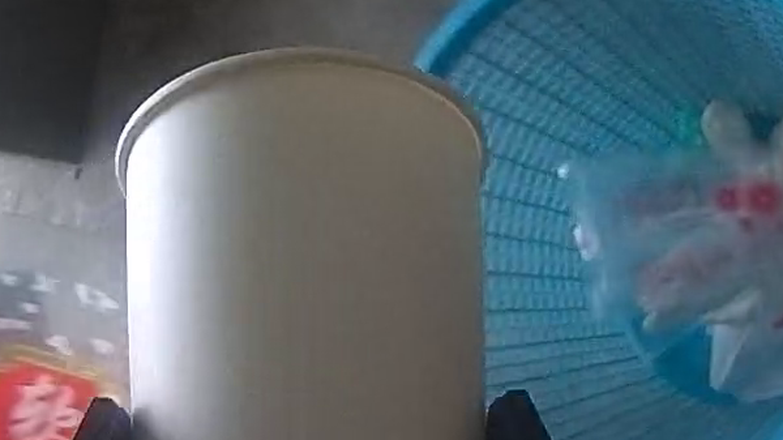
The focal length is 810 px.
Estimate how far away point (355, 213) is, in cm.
9.9
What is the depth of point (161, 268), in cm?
10.6
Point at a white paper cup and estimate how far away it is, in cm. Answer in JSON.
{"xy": [307, 250], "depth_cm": 9.8}
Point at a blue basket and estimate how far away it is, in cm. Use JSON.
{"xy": [597, 43], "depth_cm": 36.4}
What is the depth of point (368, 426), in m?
0.094
